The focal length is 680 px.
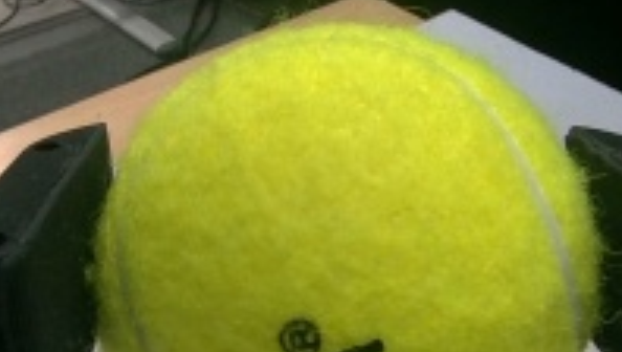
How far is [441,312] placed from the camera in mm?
77

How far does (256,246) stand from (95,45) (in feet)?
6.125

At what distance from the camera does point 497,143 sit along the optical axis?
0.083 m

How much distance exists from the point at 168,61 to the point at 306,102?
5.719 ft

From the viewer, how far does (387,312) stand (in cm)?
7.6

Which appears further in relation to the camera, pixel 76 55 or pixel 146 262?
pixel 76 55

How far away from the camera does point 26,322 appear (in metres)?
0.076

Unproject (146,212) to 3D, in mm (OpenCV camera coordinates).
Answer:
(-20, 5, 84)

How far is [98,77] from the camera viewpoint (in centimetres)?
170.7

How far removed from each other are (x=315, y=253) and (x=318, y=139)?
0.013m

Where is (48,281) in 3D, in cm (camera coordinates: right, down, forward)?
(-3.2, 1.3, 8.1)

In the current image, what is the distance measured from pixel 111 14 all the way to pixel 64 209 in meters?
1.936

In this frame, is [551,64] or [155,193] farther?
[551,64]

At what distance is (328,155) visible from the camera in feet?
0.258

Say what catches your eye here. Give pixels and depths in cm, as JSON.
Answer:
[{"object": "ball", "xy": [340, 271], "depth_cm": 7.6}]

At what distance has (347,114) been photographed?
81 mm

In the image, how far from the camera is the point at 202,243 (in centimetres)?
8.0

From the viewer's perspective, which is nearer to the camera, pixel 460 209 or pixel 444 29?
pixel 460 209
